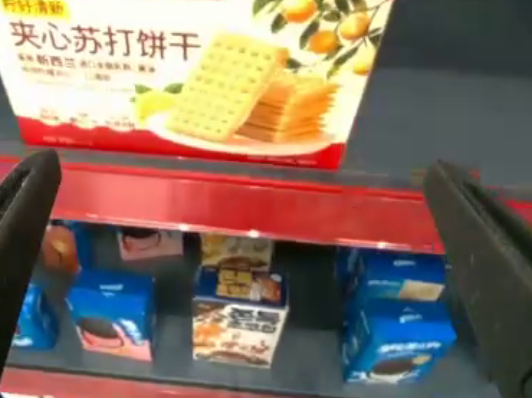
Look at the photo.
How far are the blue snack pack at pixel [400, 335] and the red cracker box at pixel [186, 42] from each other (millimetres)? Just the number. 446
What's the camera's distance to the red shelf lip at pixel [133, 196] (millimetres)? Just the number. 309
Camera distance of the red cracker box at pixel [186, 42] (millimetres)? Just the number. 242
